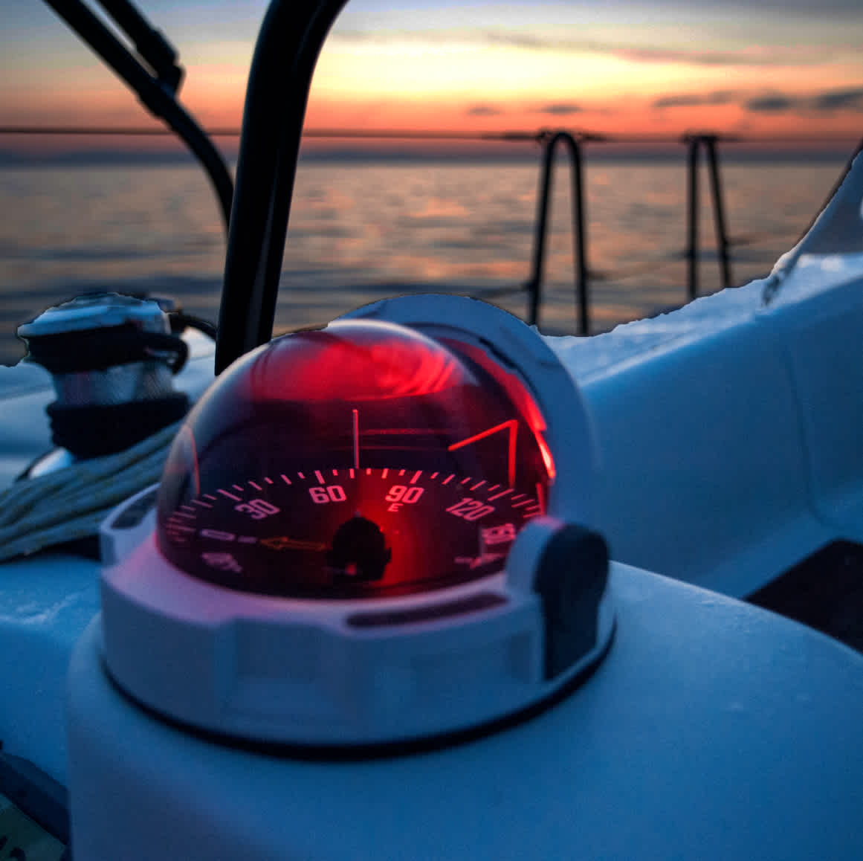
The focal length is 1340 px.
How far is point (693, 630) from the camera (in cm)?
50.9
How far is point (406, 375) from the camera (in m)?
0.538
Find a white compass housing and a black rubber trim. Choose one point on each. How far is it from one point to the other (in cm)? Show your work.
White compass housing: at (368, 540), depth ≈ 47.6 cm
Black rubber trim: at (378, 747), depth ≈ 43.7 cm
Difference across the image ≈ 6.4 cm
Depth difference = 47.6 - 43.7 = 3.9 cm
Distance = √(difference across the image² + depth difference²) = √(6.4² + 3.9²) = 7.5 cm
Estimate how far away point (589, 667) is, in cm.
47.7
